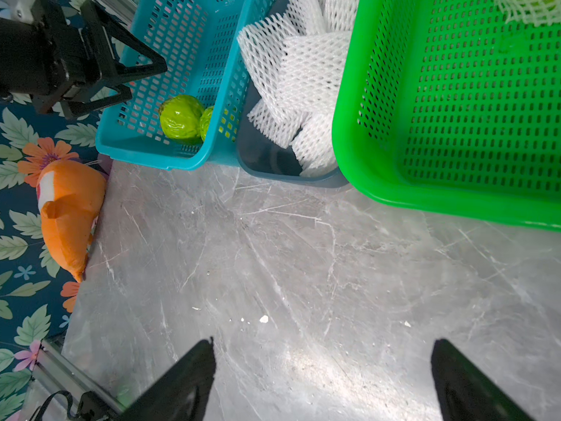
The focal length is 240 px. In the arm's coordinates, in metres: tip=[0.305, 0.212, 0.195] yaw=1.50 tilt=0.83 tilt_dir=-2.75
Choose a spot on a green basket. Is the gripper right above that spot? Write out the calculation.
Green basket: pixel (493, 121)
Spot straight below the gripper: (394, 309)
Error right in the picture ≈ 0.109 m
Error up in the picture ≈ 0.171 m
Picture right, in the arm's axes = (cos(yaw), sin(yaw)) = (cos(1.50), sin(1.50)) = (0.071, 0.997)
Picture up, in the arm's axes = (-sin(yaw), cos(yaw)) = (-0.997, 0.071)
Move = error right * picture right + error up * picture up = 0.109 * (0.071, 0.997) + 0.171 * (-0.997, 0.071) = (-0.163, 0.121) m
New position = tip + move = (0.305, 0.212) + (-0.163, 0.121) = (0.142, 0.333) m
Distance to move = sqrt((-0.163)^2 + 0.121^2) = 0.203 m
Lined up (within 0.02 m)? 0.203 >= 0.02, so no
